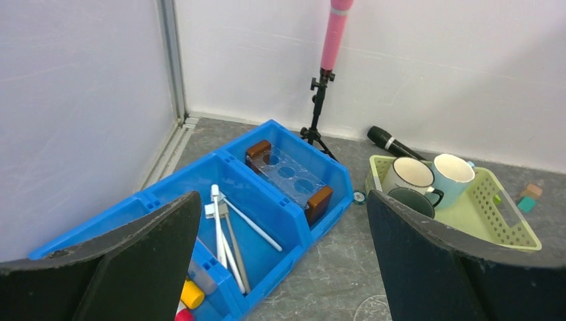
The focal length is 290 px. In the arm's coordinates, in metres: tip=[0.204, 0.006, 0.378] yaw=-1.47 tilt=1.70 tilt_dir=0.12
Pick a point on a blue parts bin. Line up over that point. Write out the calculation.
Blue parts bin: pixel (260, 194)
Going straight down, the gripper lands: below the image
Error right in the image ≈ -0.006 m
Error up in the image ≈ 0.225 m
Image right, in the arm's axes = (cos(yaw), sin(yaw)) = (cos(-1.47), sin(-1.47)) = (0.101, -0.995)
Image up, in the arm's axes = (-sin(yaw), cos(yaw)) = (0.995, 0.101)
Move = error right × image right + error up × image up = -0.006 × (0.101, -0.995) + 0.225 × (0.995, 0.101) = (0.223, 0.029) m
Goal = tip + move = (0.204, 0.006) + (0.223, 0.029) = (0.427, 0.035) m
Distance to move = √(0.223² + 0.029²) = 0.225 m
Lined up to begin with (within 0.02 m)? 0.225 ≥ 0.02, so no
